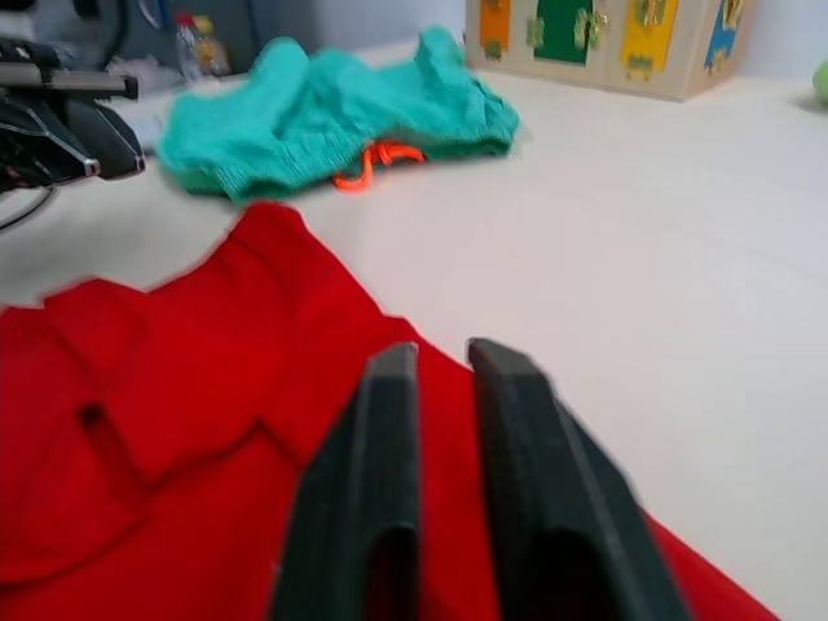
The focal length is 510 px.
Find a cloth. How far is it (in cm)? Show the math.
Pixel: (320, 110)
Endpoints: (162, 141), (474, 80)
Size in the image = √((474 - 162)² + (141 - 80)²) = 318 px
Physical size ≈ 28.9 cm
Distance = focal length · physical size / size in the image = 510 · 28.9 / 318 = 46.3 cm
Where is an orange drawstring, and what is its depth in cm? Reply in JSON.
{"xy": [386, 152], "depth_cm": 37.3}
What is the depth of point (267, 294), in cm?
23.6
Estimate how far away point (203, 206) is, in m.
0.365
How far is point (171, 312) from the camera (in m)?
0.210
